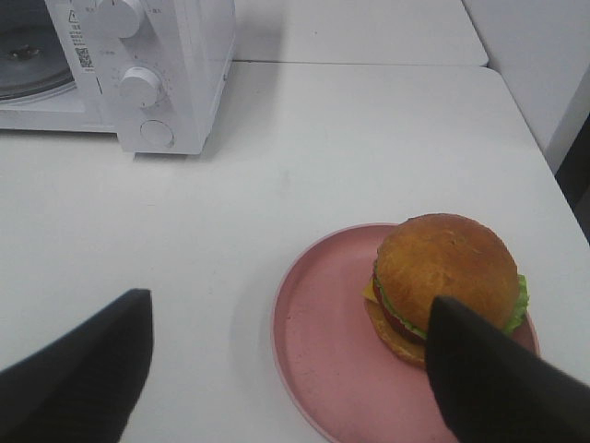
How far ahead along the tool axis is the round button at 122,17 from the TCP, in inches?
13.1 inches

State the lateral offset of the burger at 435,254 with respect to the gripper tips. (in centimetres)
right 10.0 centimetres

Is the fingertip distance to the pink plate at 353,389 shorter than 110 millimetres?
no

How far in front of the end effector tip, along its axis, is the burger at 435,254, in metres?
0.182 metres

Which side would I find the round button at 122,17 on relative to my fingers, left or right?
left

